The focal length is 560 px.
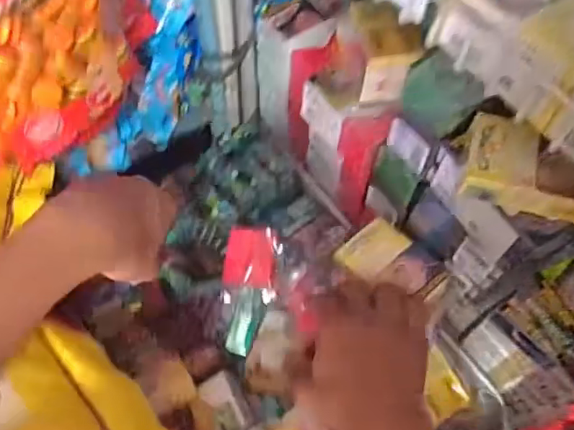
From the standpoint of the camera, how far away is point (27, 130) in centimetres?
42.8

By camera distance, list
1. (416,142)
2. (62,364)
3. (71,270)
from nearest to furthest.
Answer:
(71,270)
(62,364)
(416,142)

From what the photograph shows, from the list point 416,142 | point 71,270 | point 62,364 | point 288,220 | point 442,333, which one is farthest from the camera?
point 288,220

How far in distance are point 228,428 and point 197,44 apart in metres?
0.367

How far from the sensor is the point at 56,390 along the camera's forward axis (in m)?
0.384

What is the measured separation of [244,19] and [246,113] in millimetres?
122

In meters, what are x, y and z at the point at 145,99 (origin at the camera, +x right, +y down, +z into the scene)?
(-0.148, -0.120, 0.585)

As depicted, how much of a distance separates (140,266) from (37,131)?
148mm

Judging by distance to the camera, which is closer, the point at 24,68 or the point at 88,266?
the point at 88,266

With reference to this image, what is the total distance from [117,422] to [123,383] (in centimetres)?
3.4

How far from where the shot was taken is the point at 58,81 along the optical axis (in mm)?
426

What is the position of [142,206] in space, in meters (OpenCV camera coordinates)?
(-0.100, -0.006, 0.382)

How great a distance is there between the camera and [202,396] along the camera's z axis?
50.3 centimetres

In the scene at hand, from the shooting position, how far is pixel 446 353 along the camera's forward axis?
53.3 centimetres

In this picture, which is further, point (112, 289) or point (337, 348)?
point (112, 289)

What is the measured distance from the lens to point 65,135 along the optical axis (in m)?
0.453

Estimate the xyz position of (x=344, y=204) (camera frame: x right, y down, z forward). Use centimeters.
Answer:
(5.9, -1.0, 59.2)

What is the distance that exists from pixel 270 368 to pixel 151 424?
14.8 centimetres

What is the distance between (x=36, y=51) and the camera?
0.407 meters

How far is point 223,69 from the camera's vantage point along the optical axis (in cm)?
58.4

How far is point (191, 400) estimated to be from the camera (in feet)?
1.653

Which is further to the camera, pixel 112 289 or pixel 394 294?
pixel 112 289

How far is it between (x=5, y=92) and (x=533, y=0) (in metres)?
0.353
